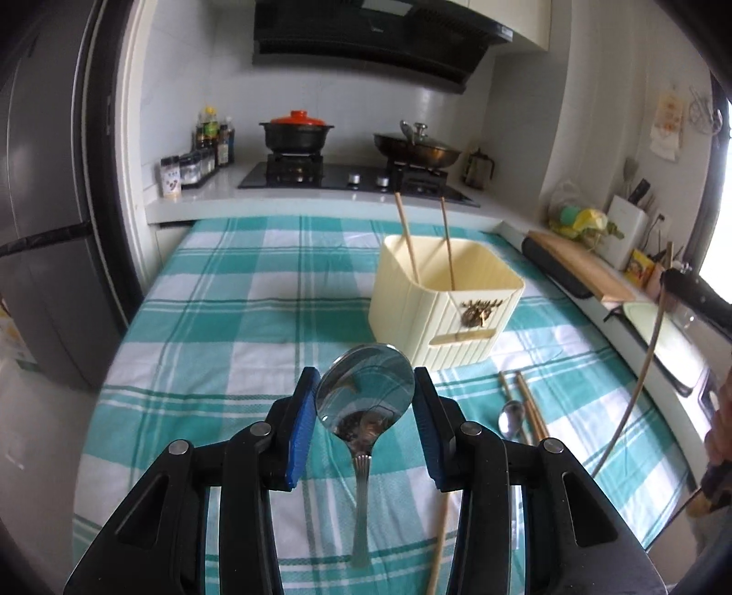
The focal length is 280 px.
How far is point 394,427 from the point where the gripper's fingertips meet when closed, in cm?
17.4

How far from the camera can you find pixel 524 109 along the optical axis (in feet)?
2.665

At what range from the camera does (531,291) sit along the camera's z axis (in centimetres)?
55.6

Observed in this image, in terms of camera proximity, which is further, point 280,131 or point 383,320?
point 280,131

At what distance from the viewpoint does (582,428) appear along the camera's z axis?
10.88 inches

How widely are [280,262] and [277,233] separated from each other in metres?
0.133

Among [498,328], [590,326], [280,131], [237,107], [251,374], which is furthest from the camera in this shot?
[237,107]

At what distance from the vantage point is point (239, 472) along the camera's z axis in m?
0.058

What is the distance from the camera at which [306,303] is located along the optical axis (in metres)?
0.416

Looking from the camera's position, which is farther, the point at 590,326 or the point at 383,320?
the point at 590,326

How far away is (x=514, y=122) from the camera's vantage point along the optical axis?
0.891 metres

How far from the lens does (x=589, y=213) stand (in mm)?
673

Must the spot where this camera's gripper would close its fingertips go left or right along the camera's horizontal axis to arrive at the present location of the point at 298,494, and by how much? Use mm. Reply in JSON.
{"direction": "left", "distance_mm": 57}

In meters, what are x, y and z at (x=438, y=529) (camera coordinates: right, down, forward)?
(0.067, 0.201, 0.185)

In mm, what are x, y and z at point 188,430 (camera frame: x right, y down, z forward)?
(-177, 129, 225)

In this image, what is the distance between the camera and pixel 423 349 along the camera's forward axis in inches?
12.03

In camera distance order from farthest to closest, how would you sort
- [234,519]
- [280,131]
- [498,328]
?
[280,131]
[498,328]
[234,519]

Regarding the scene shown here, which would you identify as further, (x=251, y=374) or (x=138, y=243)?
(x=138, y=243)

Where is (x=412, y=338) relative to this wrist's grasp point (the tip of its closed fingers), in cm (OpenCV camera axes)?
(5.2, 0.2, 16.6)

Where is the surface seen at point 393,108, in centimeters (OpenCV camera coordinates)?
(12.8, -84.1, 101.1)

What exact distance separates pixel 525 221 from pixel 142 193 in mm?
1167

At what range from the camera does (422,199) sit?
2.575 ft

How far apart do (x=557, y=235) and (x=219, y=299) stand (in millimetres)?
1030

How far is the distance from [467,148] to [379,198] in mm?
790

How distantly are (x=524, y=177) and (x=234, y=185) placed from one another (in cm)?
103.8

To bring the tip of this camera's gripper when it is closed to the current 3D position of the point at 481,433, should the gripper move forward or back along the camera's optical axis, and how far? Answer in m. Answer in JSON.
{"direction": "back", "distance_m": 0.057}

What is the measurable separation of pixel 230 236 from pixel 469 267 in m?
0.485
